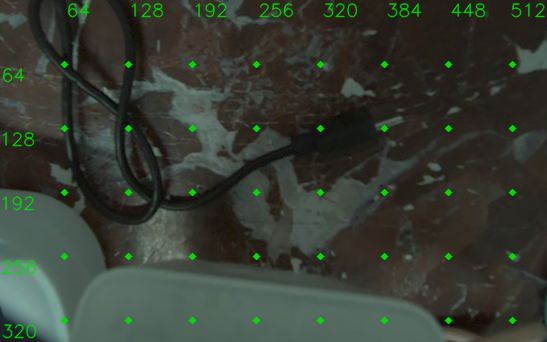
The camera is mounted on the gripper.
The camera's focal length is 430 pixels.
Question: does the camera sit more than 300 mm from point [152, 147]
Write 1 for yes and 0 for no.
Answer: 0

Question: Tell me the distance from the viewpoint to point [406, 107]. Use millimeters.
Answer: about 125 mm

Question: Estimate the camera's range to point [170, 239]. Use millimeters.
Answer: about 137 mm

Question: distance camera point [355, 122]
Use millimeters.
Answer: about 121 mm

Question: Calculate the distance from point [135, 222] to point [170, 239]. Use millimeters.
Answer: about 12 mm

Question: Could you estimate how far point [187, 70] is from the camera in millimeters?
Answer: about 121 mm

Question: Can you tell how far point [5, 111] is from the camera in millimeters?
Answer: about 124 mm

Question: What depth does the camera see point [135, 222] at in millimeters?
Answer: about 133 mm

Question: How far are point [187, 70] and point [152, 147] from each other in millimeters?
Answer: about 24 mm

